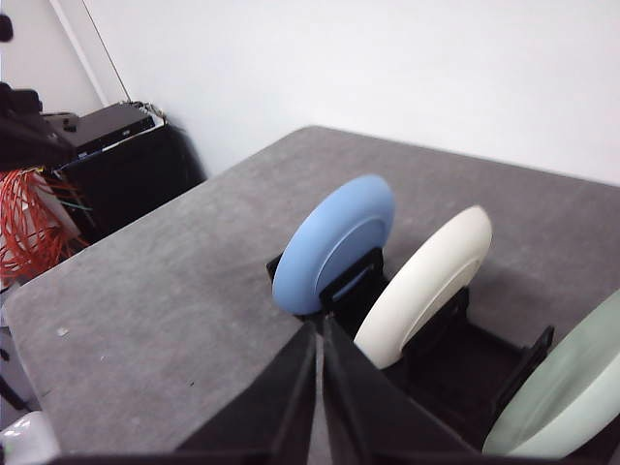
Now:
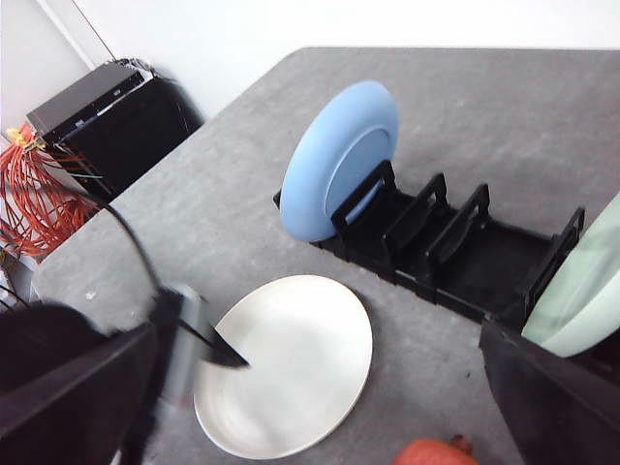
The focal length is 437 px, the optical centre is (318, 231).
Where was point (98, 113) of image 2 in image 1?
[103, 149]
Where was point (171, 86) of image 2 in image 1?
[180, 136]
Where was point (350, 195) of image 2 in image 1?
[339, 275]
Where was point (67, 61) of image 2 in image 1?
[83, 93]
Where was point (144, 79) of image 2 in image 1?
[155, 125]
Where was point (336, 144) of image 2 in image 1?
[335, 229]
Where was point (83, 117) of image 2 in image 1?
[88, 150]
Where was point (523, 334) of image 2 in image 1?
[487, 441]
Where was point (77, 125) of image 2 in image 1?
[79, 156]
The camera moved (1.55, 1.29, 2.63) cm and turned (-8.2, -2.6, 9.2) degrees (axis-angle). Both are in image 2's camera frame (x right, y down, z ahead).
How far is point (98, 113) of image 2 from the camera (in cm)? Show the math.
Match in image 1: (103, 149)
Lens distortion: small
Corrected for the turn = (103, 149) rotated by (8.2, 2.6, -9.2) degrees = (105, 120)
Shift in x = 105 - 98 = 7 px, too small to triangulate
Estimated depth: about 168.5 cm
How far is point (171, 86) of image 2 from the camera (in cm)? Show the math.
Match in image 1: (180, 136)
Lens distortion: small
Corrected for the turn = (180, 136) rotated by (8.2, 2.6, -9.2) degrees = (178, 93)
Shift in x = 178 - 171 = 7 px, too small to triangulate
Estimated depth: about 187.4 cm
